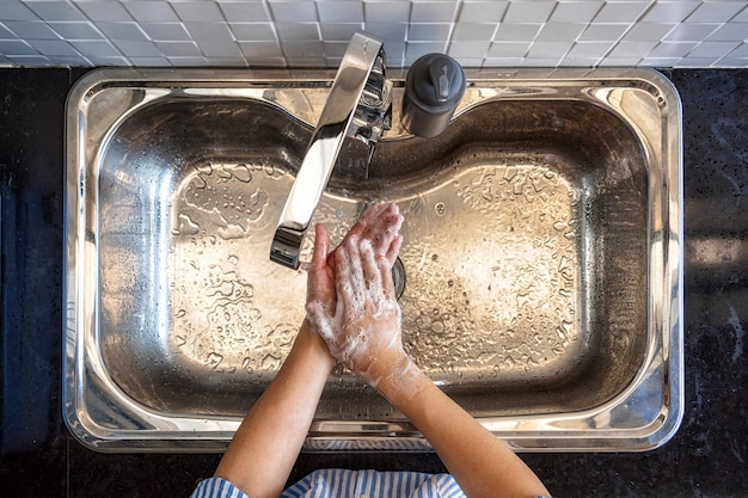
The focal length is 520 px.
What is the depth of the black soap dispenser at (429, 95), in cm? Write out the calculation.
Edge pixels: (433, 53), (433, 137)
Actual span ≈ 10.2 cm
Span in pixels = 137 − 53 = 84 px
Depth = focal length × actual span ÷ span in pixels = 520 × 10.2 ÷ 84 = 63.1 cm
